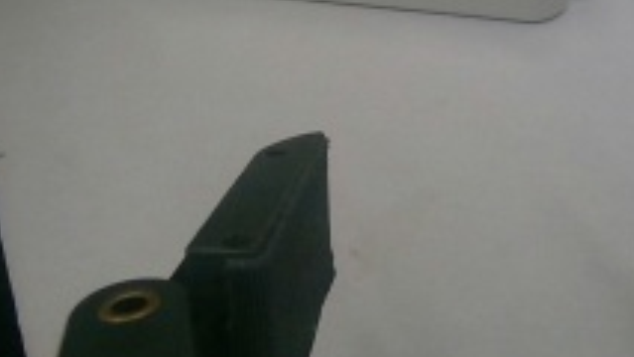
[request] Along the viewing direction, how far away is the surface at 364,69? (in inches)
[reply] 9.4 in
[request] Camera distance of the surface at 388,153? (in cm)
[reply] 21.1 cm
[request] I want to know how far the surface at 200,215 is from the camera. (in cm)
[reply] 20.2 cm
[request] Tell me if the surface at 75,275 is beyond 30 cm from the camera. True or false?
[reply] False
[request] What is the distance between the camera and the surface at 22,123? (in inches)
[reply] 9.3 in
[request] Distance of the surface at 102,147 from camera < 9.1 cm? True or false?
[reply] False
